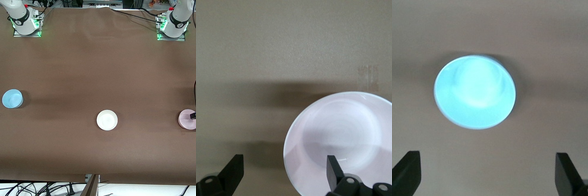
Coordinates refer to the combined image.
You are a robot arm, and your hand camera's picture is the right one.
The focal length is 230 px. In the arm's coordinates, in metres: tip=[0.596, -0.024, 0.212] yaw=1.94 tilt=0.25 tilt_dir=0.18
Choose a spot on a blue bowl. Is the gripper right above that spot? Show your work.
Blue bowl: pixel (475, 91)
Going straight down, the gripper lands at: (502, 71)
Offset right in the image ≈ -0.047 m
Offset up in the image ≈ -0.049 m
Image right, in the arm's axes = (cos(yaw), sin(yaw)) = (cos(1.94), sin(1.94)) = (-0.361, 0.933)
Image up, in the arm's axes = (-sin(yaw), cos(yaw)) = (-0.933, -0.361)
Move = offset right × image right + offset up × image up = -0.047 × (-0.361, 0.933) + (-0.049) × (-0.933, -0.361) = (0.063, -0.026) m
New position = tip + move = (0.596, -0.024) + (0.063, -0.026) = (0.659, -0.050) m
Length of the move = √(0.063² + (-0.026)²) = 0.068 m
Lined up (within 0.02 m)? 0.068 ≥ 0.02, so no
